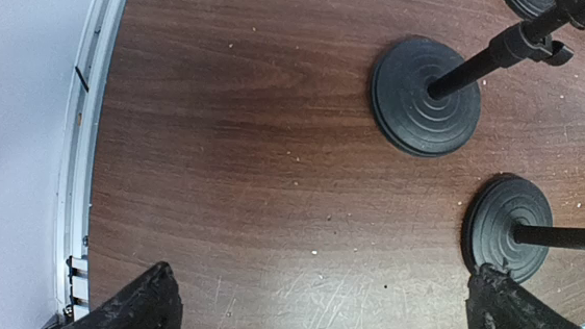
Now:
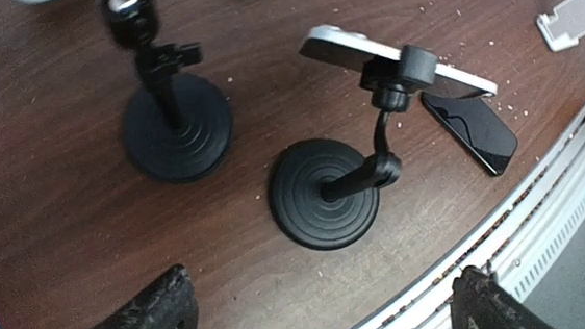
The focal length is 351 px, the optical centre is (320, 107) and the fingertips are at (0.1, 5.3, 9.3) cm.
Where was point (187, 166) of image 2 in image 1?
[421, 138]
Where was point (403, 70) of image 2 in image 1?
out of view
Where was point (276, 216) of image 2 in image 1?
[467, 230]
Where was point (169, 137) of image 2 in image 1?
[422, 102]
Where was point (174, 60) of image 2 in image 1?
[551, 53]
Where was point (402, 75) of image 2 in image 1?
out of view
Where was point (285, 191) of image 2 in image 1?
[489, 212]
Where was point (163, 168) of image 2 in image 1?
[399, 126]
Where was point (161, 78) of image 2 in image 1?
[521, 56]
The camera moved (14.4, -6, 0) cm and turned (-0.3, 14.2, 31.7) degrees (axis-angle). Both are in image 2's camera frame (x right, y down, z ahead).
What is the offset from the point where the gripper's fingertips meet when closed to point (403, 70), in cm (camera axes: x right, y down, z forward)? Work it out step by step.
Match in image 1: out of view, so can't triangulate
Depth ≈ 21.3 cm
Right of the camera ≈ 5.2 cm
Down from the camera ≈ -2.3 cm
Offset = (right, down, depth) - fingertips = (5.2, -2.3, 21.3) - (0.1, 5.3, 9.3) = (5.1, -7.6, 12.0) cm
Between the fingers? no
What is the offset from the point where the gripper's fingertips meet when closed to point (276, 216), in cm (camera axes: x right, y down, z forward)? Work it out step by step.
Match in image 1: (467, 230)
Lens distortion: too large to triangulate
Depth ≈ 31.9 cm
Right of the camera ≈ -4.2 cm
Down from the camera ≈ 10.3 cm
Offset = (right, down, depth) - fingertips = (-4.2, 10.3, 31.9) - (0.1, 5.3, 9.3) = (-4.3, 5.0, 22.6) cm
Between the fingers? no
